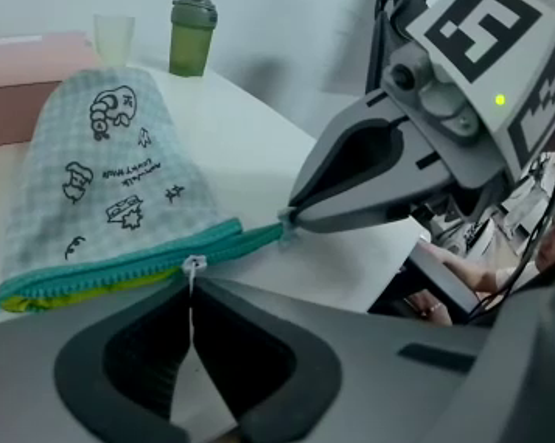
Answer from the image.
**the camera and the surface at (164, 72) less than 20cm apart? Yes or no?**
No.

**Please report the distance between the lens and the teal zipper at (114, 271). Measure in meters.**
Somewhere near 0.107m.

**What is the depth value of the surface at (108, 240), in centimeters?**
10.3cm or so.

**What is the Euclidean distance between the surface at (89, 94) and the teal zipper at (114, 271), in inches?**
My estimate is 4.8in.

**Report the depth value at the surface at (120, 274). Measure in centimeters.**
Roughly 10.8cm.

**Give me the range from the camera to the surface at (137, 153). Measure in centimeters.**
Depth: 15.0cm.

